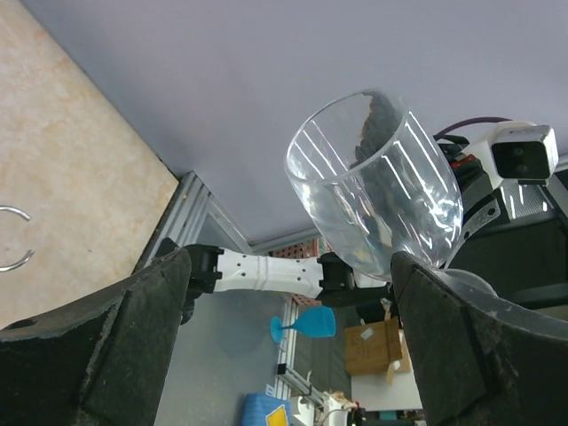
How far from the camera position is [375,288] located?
614 millimetres

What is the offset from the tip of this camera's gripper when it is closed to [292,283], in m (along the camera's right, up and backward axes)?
(0.006, -0.106, -0.470)

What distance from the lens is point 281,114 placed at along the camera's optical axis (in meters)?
0.74

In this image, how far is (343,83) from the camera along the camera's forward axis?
0.69 m

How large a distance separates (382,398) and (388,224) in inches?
157.95

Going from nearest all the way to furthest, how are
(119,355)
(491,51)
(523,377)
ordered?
1. (523,377)
2. (119,355)
3. (491,51)

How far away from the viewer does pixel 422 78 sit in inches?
26.37

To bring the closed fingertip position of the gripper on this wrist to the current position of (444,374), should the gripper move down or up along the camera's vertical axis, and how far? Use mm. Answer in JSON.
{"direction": "down", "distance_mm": 27}

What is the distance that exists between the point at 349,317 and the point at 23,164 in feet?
13.44

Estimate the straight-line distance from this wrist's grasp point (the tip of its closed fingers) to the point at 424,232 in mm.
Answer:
60

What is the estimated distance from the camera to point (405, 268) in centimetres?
13.1

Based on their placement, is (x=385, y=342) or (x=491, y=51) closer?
(x=491, y=51)

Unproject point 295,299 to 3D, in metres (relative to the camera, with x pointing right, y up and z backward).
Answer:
(0.022, -0.283, -1.145)

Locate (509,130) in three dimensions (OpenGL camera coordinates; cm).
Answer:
(19.6, 7.4, -30.4)

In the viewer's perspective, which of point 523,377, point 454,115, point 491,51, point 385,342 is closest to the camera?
point 523,377

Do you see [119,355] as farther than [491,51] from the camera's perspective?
No

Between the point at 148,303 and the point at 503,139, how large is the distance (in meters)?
0.31

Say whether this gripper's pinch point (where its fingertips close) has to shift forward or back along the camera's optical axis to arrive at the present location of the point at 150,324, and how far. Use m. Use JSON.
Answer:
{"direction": "back", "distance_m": 0.040}

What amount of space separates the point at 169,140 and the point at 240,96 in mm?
213

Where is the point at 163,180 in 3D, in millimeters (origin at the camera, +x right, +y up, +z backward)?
(-279, 74, -774)

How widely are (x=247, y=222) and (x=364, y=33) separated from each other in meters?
0.56

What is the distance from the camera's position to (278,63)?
0.67m

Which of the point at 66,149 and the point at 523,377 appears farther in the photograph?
the point at 66,149

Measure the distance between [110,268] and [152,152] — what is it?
0.956 ft

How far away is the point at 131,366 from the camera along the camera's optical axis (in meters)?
0.10

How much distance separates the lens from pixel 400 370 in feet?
11.84

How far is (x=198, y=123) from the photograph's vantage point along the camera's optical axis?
0.78 metres
